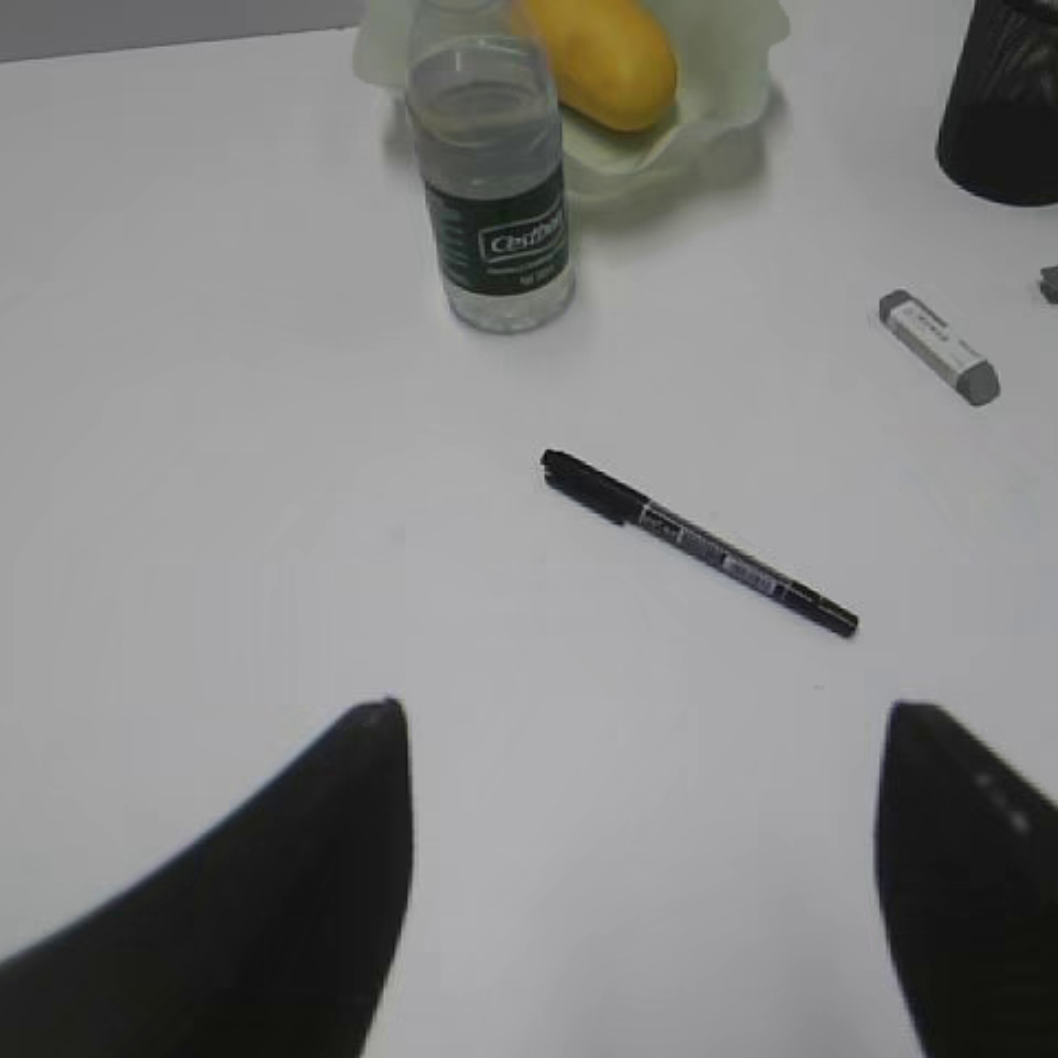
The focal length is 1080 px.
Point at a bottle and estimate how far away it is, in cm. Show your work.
Location: (481, 98)
Edges: (422, 173), (560, 152)
Span in pixels = sqrt((560 - 422)**2 + (173 - 152)**2) = 140 px
Physical span ~ 5.4 cm
Depth = focal length * physical span / span in pixels = 1080 * 5.4 / 140 = 41.7 cm
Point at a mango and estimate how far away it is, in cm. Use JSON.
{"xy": [609, 54], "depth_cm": 53.1}
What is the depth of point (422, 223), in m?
0.530
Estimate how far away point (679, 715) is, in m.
0.379
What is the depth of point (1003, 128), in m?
0.511
